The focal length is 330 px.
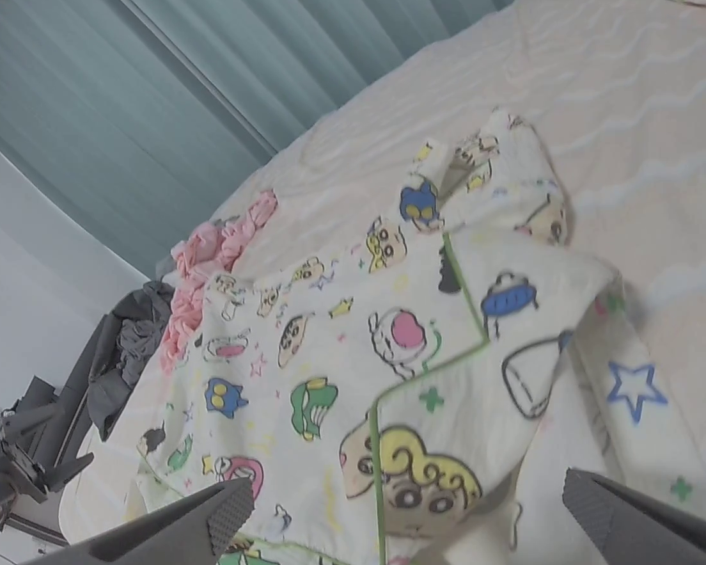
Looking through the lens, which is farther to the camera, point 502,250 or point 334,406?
point 334,406

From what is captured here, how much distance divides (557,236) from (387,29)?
1404mm

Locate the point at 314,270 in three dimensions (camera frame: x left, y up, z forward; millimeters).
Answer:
(38, 12, 332)

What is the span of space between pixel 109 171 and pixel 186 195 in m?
0.57

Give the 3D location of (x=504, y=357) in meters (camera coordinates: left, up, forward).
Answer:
(-0.049, -0.024, 0.098)

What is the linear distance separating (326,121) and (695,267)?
45.60 inches

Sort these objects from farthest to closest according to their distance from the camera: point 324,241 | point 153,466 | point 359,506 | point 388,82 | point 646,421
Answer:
point 388,82 > point 324,241 > point 153,466 > point 359,506 > point 646,421

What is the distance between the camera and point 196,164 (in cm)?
174.4

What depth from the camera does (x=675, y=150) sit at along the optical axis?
14.1 cm

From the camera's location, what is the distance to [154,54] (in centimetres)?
131.1

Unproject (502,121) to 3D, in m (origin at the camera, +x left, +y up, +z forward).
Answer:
(-0.133, 0.151, 0.270)

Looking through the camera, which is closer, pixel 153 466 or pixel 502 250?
pixel 502 250

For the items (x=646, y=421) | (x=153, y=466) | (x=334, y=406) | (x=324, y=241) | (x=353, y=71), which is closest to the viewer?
(x=646, y=421)

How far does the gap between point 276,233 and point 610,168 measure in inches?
18.75

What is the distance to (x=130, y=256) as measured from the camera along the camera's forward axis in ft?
7.75

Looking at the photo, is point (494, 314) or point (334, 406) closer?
point (494, 314)

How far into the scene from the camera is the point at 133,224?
7.015ft

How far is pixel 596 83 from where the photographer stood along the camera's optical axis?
0.24 m

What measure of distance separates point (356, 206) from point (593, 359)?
1.034 ft

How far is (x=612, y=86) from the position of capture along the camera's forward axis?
0.717 ft

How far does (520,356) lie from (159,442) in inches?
13.42

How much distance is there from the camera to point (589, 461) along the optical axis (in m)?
0.09

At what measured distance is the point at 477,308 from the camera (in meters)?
0.11
